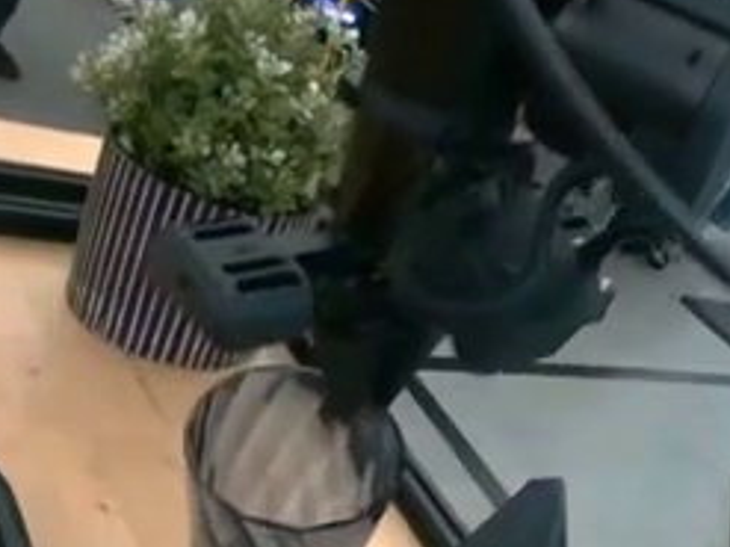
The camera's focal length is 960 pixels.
The real-world distance between point [146, 362] and the green plant at [208, 152] is approximately 14.8 centimetres.
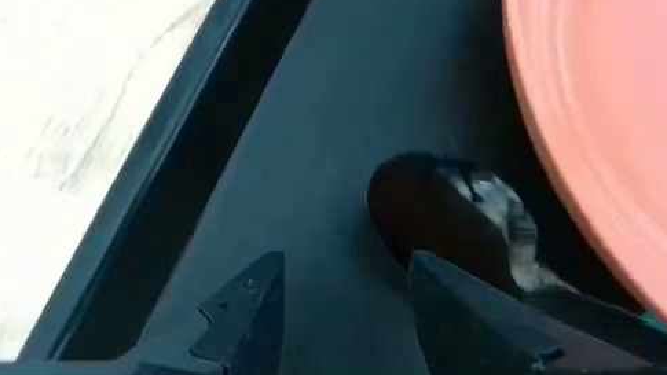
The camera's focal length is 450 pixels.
The real-world distance between point [131, 76] and the spoon at [468, 217] is approximately 12.1 centimetres.
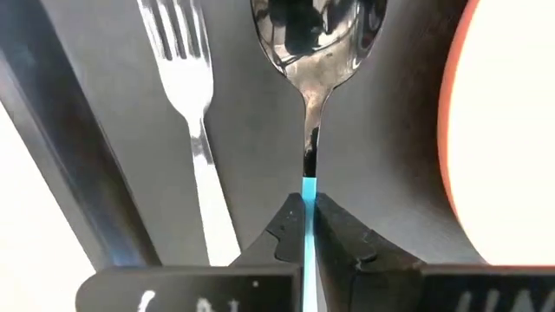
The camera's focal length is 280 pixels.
The real-world distance between the fork at [195, 130] and point [401, 108] is approximately 11.4 centimetres.
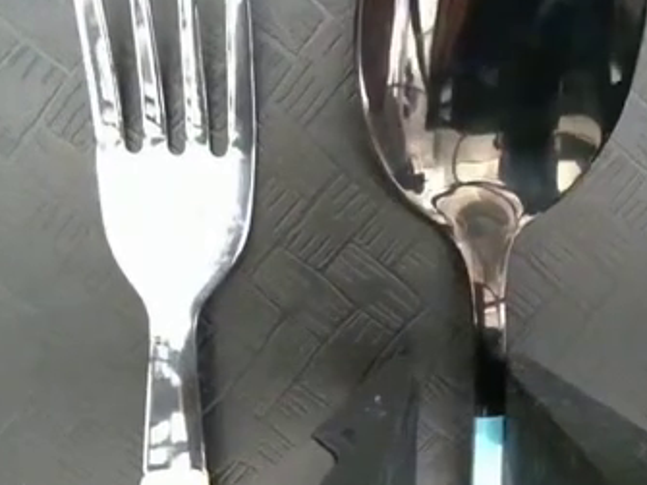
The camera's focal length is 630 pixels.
The real-world distance between the spoon at [497, 101] and point [18, 484] is approximately 10.0 centimetres.
